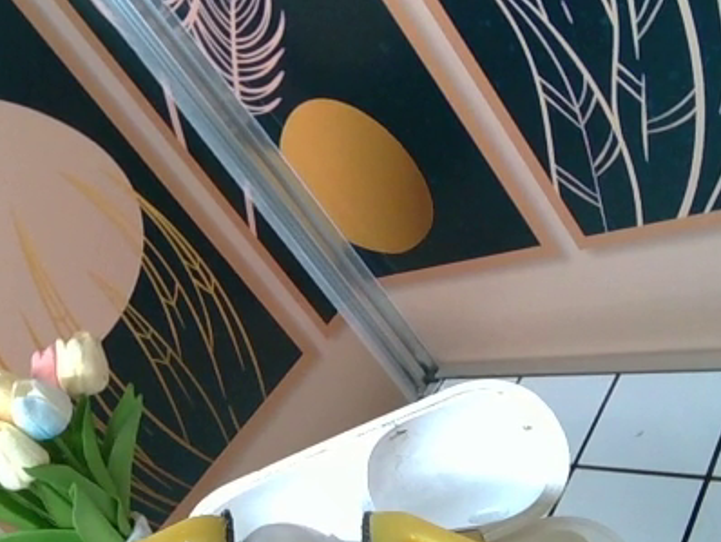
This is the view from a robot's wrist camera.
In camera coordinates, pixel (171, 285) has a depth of 67.8 cm.
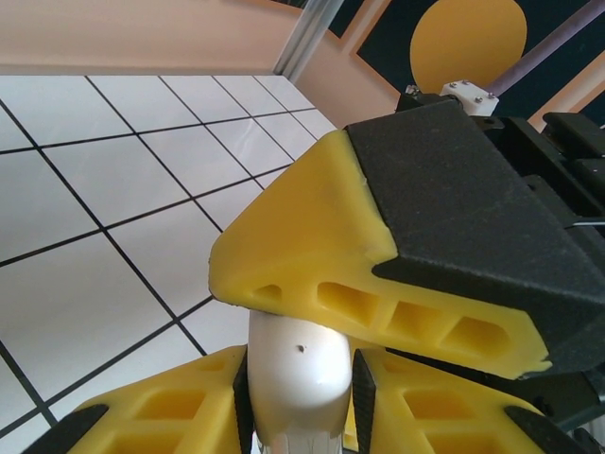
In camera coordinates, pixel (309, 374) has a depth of 6.8 cm.
